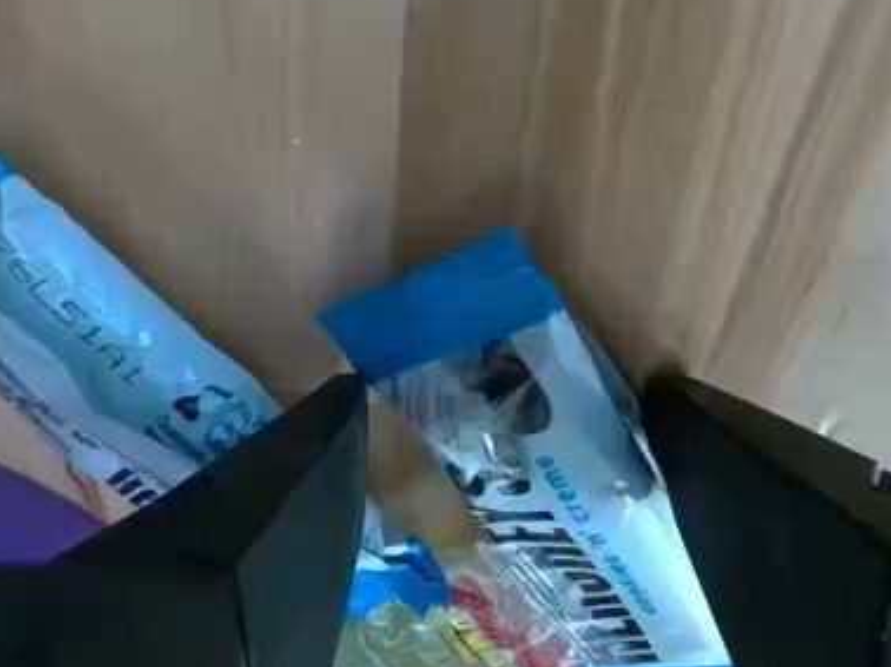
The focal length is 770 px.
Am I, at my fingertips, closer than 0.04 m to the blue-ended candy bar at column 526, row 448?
yes
